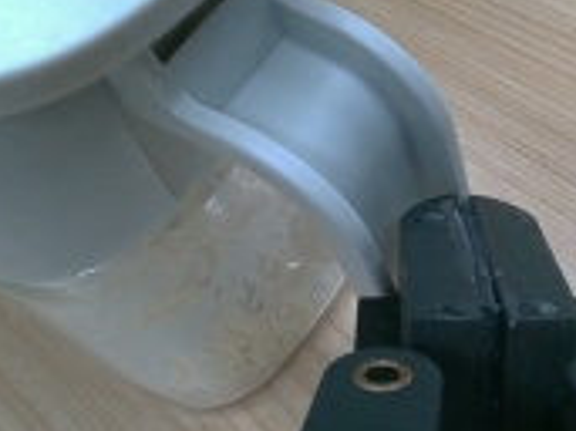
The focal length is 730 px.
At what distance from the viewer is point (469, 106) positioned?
18.8cm

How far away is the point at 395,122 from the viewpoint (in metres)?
0.095

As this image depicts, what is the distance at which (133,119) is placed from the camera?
8.3 centimetres

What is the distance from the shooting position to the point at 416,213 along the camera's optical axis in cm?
9.7

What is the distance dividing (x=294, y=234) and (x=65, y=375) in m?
0.082

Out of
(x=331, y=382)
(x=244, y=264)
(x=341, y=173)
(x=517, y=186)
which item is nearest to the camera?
(x=331, y=382)

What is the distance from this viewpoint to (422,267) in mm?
85

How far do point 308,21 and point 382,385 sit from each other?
0.149 ft

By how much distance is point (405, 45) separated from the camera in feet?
0.671

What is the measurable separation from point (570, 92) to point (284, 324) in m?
0.095

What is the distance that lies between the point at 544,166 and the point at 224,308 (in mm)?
89

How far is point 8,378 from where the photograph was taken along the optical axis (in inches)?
7.32

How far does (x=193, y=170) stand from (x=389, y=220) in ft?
0.085

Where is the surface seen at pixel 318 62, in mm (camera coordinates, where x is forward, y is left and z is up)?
(93, -4, 19)

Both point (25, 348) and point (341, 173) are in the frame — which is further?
point (25, 348)

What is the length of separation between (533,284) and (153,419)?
0.113m

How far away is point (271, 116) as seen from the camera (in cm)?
8.9

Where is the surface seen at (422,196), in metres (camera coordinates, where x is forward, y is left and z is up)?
(0.106, -0.020, 0.003)

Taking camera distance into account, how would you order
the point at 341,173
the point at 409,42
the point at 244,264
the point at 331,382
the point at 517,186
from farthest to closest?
the point at 409,42, the point at 517,186, the point at 244,264, the point at 341,173, the point at 331,382

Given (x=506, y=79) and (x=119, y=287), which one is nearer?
(x=119, y=287)

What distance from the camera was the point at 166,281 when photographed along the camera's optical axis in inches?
4.39

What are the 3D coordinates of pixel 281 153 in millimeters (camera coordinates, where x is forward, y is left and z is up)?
(83, 0, 7)
